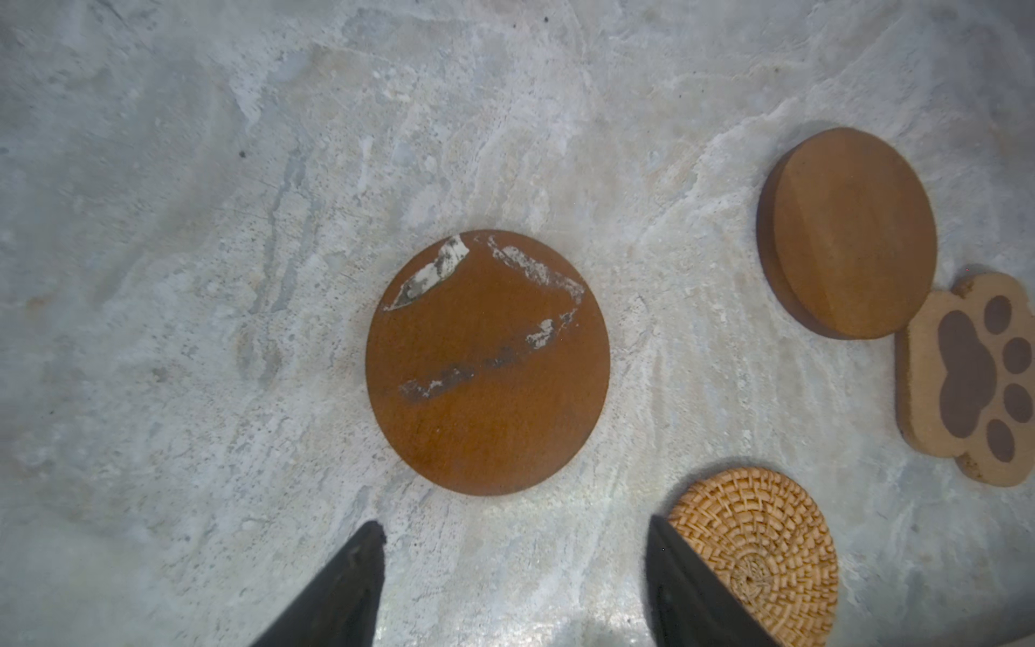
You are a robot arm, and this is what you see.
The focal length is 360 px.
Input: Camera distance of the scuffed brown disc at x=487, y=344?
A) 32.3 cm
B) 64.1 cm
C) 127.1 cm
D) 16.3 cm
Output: D
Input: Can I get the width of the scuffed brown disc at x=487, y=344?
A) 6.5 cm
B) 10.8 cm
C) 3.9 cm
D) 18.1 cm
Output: B
